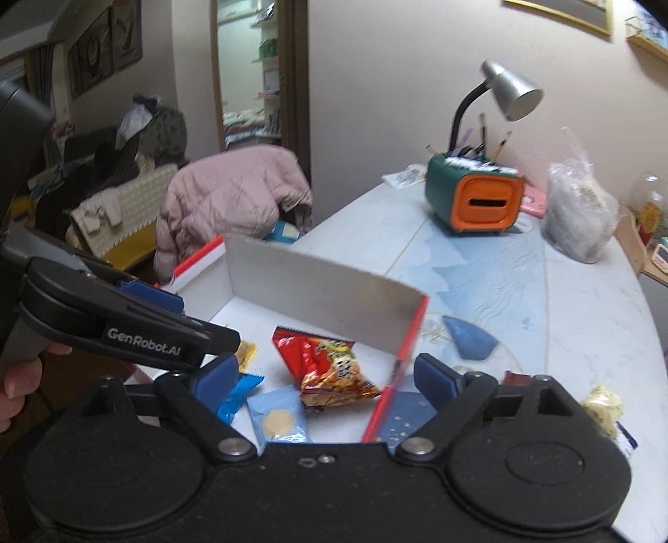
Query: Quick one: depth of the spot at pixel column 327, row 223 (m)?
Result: 0.643m.
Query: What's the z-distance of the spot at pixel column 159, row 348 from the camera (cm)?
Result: 11.3cm.
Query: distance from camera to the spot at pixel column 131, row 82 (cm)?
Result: 159.6cm.
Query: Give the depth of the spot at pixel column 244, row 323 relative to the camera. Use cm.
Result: 41.7cm.
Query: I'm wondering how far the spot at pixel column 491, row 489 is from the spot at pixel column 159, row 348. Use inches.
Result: 4.8in.
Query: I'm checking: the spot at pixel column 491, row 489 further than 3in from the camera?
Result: No.
